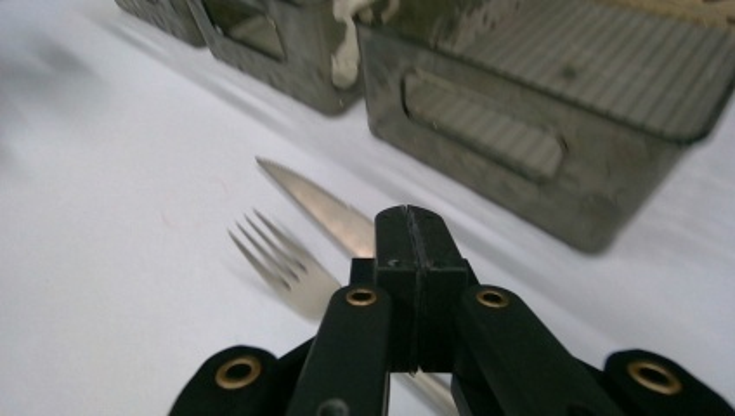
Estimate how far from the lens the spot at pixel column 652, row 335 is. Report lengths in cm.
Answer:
15.1cm.
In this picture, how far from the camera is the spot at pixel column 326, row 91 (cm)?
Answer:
23.6cm.
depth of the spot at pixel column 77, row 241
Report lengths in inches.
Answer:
8.5in.
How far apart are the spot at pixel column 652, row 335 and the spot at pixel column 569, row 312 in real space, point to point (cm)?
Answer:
3.1cm.
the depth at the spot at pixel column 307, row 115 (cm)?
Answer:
25.5cm.
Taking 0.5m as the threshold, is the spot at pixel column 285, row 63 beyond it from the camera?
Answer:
Nope.
